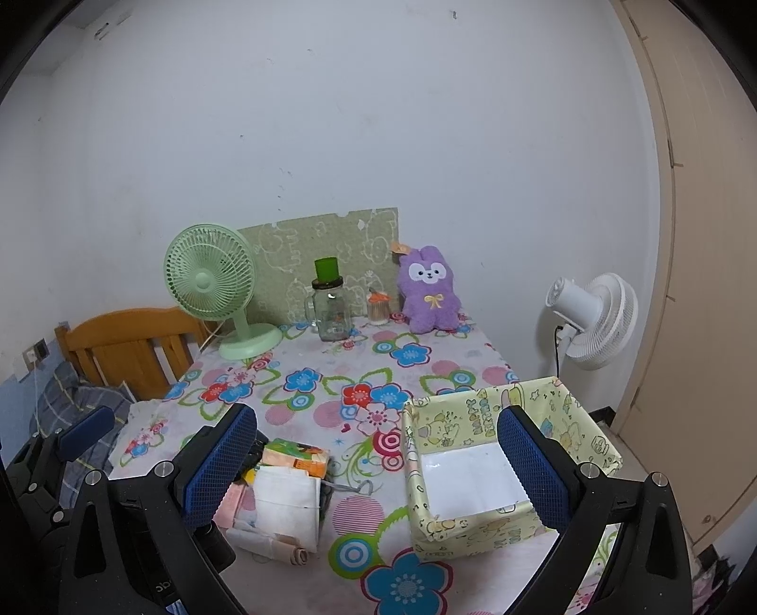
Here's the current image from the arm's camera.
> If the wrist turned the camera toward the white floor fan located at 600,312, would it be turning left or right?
right
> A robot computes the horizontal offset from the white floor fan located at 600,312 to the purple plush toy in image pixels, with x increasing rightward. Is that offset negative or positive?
negative
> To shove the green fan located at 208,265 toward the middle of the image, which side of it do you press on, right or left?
left
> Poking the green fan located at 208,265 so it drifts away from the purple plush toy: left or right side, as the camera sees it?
right
